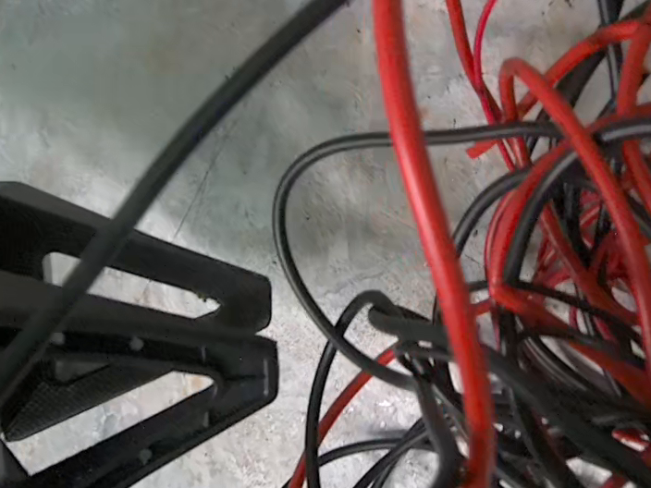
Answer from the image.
1. For this image, determine the depth of pixel <567, 6>. Use mm. Use a full sentence.
Pixel <567, 6> appears at a camera distance of 162 mm.
2. How far does the camera sit from pixel <184, 210>? Use mm. Use a full sentence.
The distance between the lens and pixel <184, 210> is 280 mm.
3. If you measured from the camera, how much farther would pixel <66, 151> be than pixel <188, 430>? Use mm. Use a full sentence.
Seen from the camera, pixel <66, 151> lies further off than pixel <188, 430> by about 186 mm.
